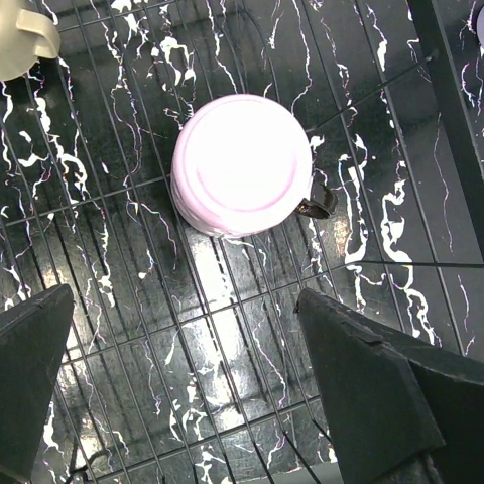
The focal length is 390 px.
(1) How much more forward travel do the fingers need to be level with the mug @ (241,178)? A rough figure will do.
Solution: Estimated 10 centimeters.
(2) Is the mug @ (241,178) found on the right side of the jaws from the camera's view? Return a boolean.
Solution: true
